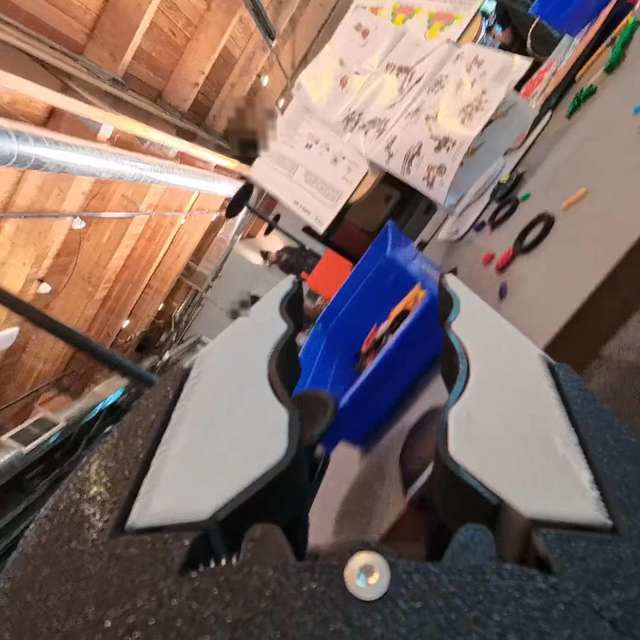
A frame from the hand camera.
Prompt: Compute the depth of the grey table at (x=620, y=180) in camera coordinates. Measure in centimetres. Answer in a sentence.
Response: The grey table at (x=620, y=180) appears at a camera distance of 26.3cm.

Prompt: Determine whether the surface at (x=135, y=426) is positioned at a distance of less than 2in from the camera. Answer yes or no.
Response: No.

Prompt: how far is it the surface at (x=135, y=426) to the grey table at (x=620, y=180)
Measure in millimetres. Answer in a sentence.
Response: Measured in 3D, the distance from the surface at (x=135, y=426) to the grey table at (x=620, y=180) is 338mm.

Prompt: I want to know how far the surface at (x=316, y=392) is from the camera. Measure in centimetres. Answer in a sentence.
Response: The camera is separated from the surface at (x=316, y=392) by 37.0cm.

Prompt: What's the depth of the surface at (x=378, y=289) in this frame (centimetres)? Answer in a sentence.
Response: From where the picture was taken, the surface at (x=378, y=289) is about 63.8cm away.

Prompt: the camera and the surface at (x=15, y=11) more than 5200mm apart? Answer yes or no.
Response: No.

